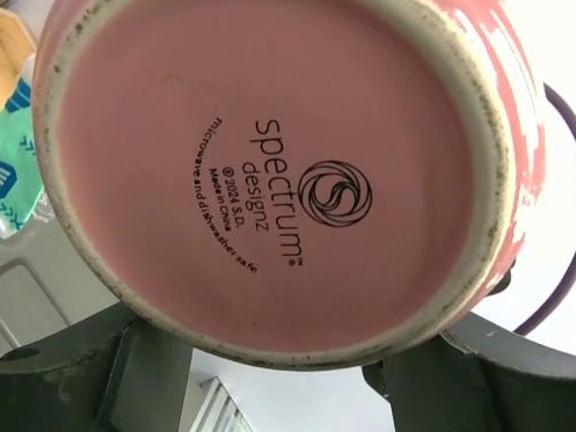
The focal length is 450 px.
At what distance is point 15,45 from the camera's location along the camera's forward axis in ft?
2.358

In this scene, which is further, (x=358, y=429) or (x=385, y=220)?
(x=358, y=429)

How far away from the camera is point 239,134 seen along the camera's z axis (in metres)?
0.074

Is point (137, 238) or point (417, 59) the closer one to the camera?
point (417, 59)

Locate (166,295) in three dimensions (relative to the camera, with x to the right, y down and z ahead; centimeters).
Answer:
(-2.4, 1.6, 8.9)

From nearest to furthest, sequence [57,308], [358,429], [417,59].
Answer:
[417,59]
[57,308]
[358,429]

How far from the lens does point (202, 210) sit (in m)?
0.081

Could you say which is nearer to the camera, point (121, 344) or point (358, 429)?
point (121, 344)

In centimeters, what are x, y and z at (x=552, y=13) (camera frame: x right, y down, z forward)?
(35.8, -27.5, 60.9)

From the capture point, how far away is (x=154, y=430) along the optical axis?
0.327 feet

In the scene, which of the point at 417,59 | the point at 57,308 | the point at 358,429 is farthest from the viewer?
the point at 358,429

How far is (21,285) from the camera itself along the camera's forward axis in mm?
537

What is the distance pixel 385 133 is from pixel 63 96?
2.10 inches

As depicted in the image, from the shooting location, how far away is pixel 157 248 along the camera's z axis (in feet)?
0.280

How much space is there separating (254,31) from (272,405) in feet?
2.726

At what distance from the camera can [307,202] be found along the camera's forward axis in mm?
77

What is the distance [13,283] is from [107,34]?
557 mm

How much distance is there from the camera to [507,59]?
6.6 cm

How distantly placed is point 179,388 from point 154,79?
0.085 metres

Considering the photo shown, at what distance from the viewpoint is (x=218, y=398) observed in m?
0.796

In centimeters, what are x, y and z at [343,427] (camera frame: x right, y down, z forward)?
(9.8, 37.3, 79.8)

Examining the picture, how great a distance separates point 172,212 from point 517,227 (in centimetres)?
5.9
